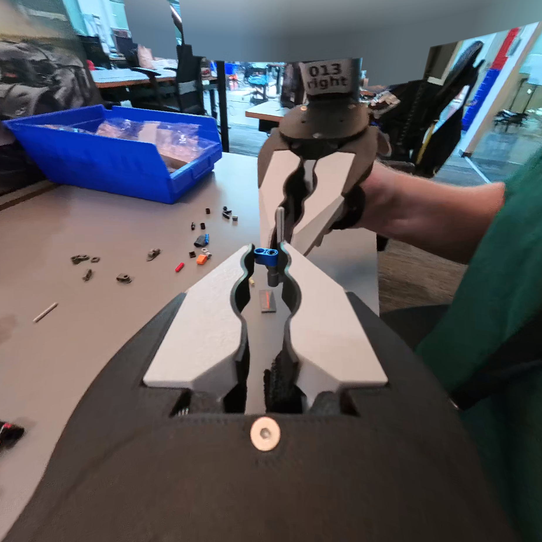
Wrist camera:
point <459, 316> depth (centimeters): 20.5
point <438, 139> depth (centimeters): 162.6
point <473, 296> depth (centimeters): 20.4
